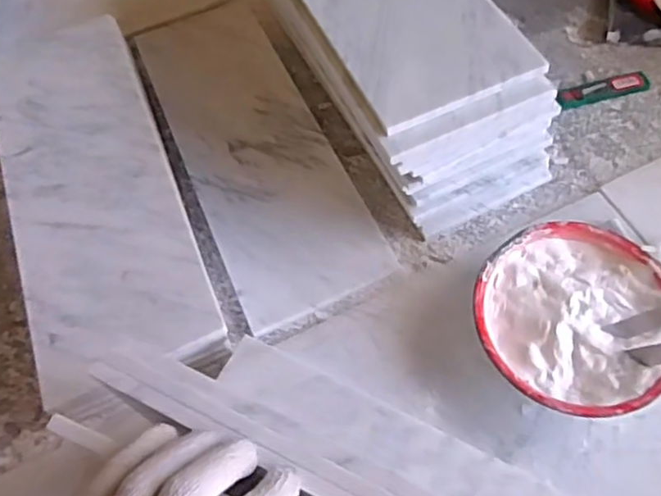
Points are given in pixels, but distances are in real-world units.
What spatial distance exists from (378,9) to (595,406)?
1.274 feet

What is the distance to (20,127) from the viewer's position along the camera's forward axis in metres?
0.70

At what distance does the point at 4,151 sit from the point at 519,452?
584 millimetres

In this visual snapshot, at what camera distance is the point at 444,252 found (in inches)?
24.79

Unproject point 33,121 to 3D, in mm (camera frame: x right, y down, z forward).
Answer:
(-319, -139, 707)

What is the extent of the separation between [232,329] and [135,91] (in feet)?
0.99

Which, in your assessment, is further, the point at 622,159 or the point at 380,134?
the point at 622,159

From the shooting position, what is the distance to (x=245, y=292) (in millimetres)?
629

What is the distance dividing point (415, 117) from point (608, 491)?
0.33m

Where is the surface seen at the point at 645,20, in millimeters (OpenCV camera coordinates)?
(406, -293, 771)

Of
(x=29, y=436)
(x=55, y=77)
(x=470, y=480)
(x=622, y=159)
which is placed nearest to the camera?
(x=470, y=480)

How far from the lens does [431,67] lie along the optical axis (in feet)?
1.75

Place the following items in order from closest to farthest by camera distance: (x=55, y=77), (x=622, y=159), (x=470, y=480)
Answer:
(x=470, y=480) < (x=622, y=159) < (x=55, y=77)

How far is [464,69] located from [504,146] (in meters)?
0.09

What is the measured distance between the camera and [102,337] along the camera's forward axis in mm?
565

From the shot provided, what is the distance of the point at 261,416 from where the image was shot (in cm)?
36.5

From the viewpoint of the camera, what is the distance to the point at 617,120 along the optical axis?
69.1cm

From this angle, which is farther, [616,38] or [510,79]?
[616,38]

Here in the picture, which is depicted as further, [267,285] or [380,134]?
[267,285]

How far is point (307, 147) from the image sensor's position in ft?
2.33

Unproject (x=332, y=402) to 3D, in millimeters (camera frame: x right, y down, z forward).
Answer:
(4, 121, 524)

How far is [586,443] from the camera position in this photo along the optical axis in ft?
1.71

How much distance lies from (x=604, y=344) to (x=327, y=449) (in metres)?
0.28
